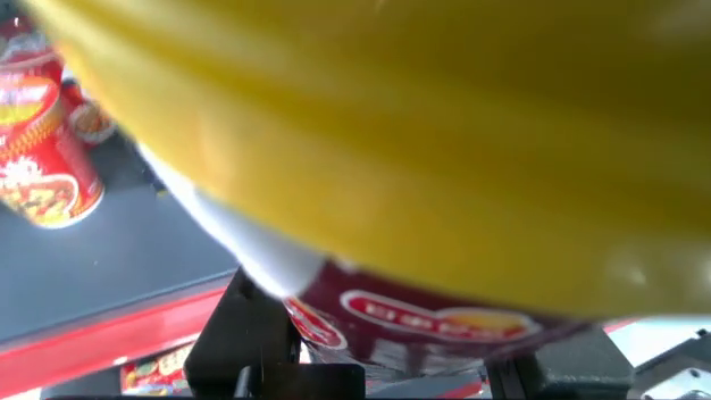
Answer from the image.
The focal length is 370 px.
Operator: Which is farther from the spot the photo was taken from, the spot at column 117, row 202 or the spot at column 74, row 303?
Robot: spot at column 117, row 202
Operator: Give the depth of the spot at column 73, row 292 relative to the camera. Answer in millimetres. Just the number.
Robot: 291
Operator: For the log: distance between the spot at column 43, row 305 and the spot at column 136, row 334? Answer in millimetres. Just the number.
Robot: 74
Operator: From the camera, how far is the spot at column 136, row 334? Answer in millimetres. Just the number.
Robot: 290
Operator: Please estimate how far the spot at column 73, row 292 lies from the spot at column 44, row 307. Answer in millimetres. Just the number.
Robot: 20
